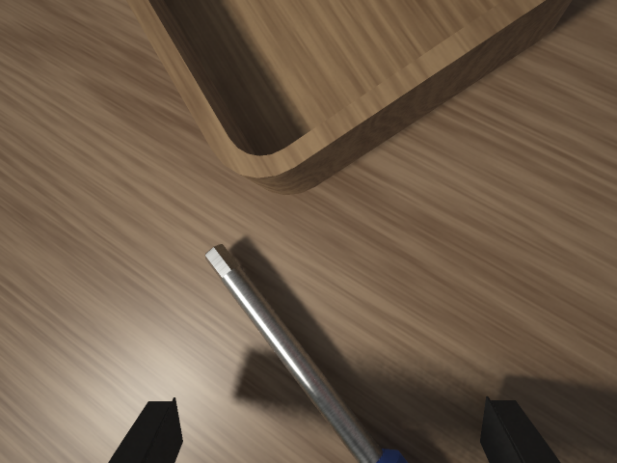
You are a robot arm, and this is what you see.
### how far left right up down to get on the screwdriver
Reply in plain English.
The in-plane displacement between the gripper axis and the screwdriver amounts to 0.9 centimetres left and 1.1 centimetres up.

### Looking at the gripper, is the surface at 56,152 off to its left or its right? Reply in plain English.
In the photo, the surface at 56,152 is found to the left of the gripper.

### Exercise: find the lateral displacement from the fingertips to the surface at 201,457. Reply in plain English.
The sideways correction needed to align the end effector with the surface at 201,457 is 4.2 centimetres left.

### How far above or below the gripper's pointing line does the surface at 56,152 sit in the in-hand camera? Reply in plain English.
Looking through the wrist camera, the vertical separation between the gripper's forward line and the surface at 56,152 is 6.4 centimetres up.

